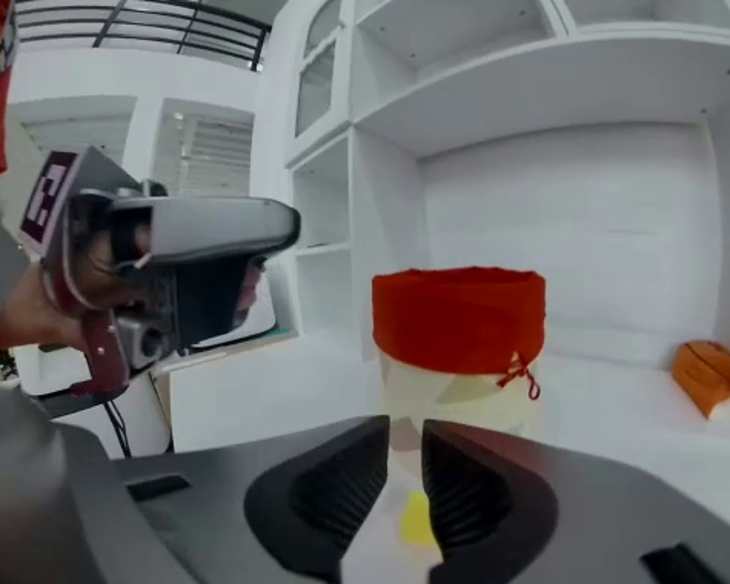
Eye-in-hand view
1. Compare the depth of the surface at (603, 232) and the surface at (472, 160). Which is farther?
surface at (472, 160)
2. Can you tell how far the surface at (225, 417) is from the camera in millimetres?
319
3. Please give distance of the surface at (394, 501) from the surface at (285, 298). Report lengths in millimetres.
1253
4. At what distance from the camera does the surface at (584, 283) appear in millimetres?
319
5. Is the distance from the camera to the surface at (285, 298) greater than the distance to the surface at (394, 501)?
yep
